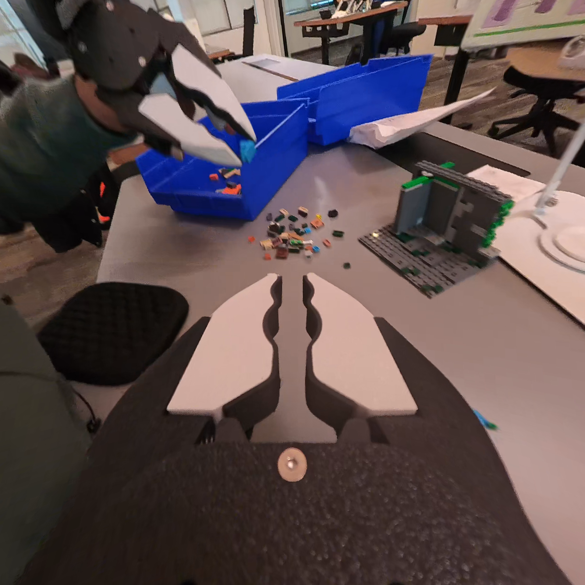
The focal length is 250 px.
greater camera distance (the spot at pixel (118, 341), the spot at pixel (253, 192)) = the spot at pixel (253, 192)
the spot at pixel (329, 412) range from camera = 0.071 m
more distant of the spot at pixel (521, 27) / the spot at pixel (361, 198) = the spot at pixel (361, 198)
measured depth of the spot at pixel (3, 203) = 0.297 m
